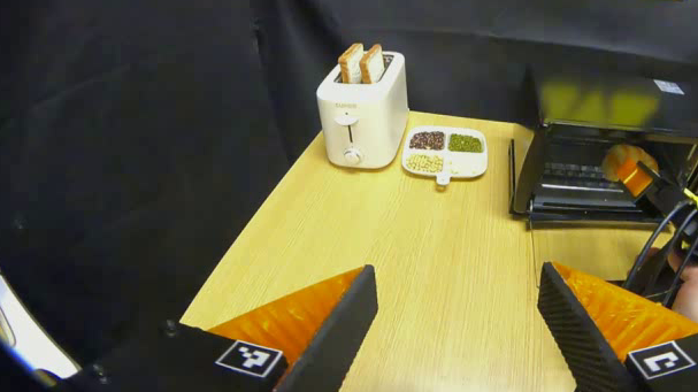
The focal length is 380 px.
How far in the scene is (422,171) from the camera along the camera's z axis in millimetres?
621

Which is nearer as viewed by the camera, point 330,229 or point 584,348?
point 584,348

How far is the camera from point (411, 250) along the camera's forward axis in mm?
517

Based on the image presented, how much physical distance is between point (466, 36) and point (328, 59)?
0.339 meters

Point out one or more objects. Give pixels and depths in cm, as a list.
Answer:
- white toaster (361, 115): 56.1 cm
- divided snack dish (445, 152): 65.7 cm

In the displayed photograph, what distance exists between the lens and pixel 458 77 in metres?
0.785

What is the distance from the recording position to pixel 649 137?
0.357 metres

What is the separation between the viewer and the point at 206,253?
954 millimetres

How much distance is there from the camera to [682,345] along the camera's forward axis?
0.060 m

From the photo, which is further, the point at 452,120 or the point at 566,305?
the point at 452,120

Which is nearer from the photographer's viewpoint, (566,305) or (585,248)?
(566,305)

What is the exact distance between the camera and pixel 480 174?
0.604 metres

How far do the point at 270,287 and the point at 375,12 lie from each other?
0.660 meters

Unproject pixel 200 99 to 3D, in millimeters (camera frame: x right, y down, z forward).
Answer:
(-350, -218, 768)

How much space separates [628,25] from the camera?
565 mm

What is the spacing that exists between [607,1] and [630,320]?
0.842 meters

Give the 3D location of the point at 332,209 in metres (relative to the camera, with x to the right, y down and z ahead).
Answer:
(-0.026, 0.025, 0.587)

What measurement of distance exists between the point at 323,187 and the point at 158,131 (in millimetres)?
405
